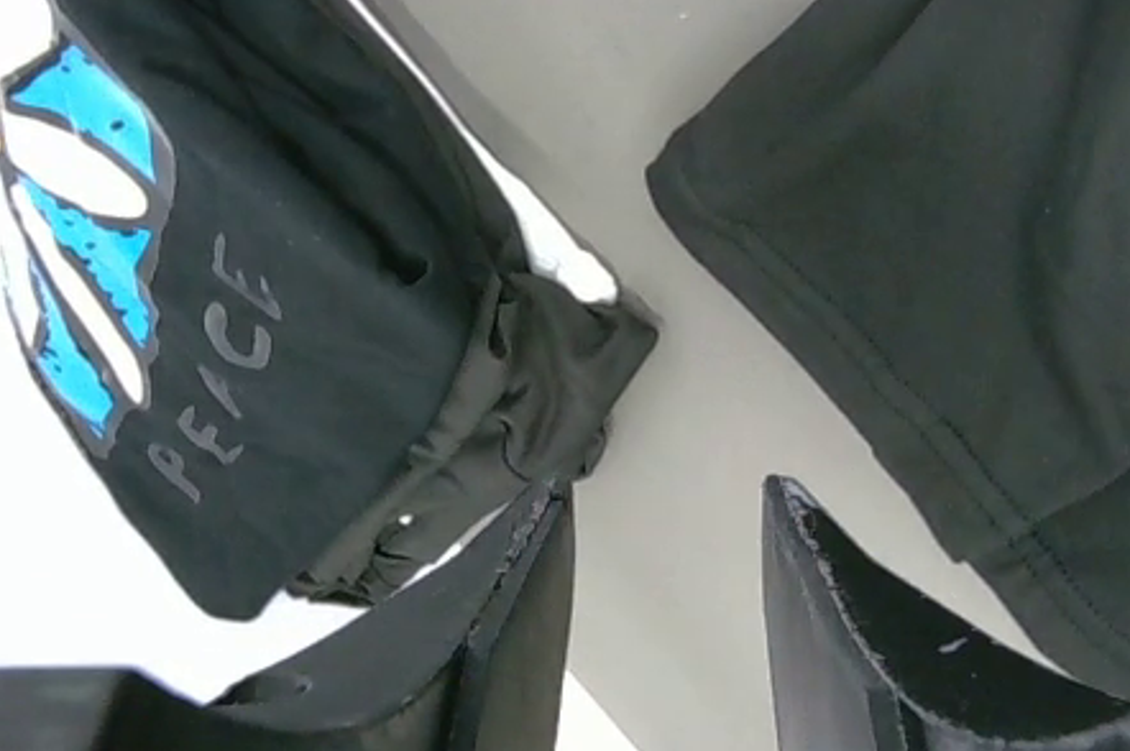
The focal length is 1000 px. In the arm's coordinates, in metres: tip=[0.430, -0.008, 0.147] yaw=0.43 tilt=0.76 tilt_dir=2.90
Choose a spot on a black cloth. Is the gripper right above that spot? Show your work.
Black cloth: pixel (341, 371)
Where the gripper would land: (965, 290)
Error right in the image ≈ -0.178 m
Error up in the image ≈ -0.049 m
Image right, in the arm's axes = (cos(yaw), sin(yaw)) = (cos(0.43), sin(0.43)) = (0.909, 0.417)
Image up, in the arm's axes = (-sin(yaw), cos(yaw)) = (-0.417, 0.909)
Move = error right × image right + error up × image up = -0.178 × (0.909, 0.417) + (-0.049) × (-0.417, 0.909) = (-0.141, -0.119) m
Target = tip + move = (0.430, -0.008) + (-0.141, -0.119) = (0.289, -0.127) m
Distance to move = √((-0.141)² + (-0.119)²) = 0.185 m
Lined up (within 0.02 m)? 0.185 ≥ 0.02, so no
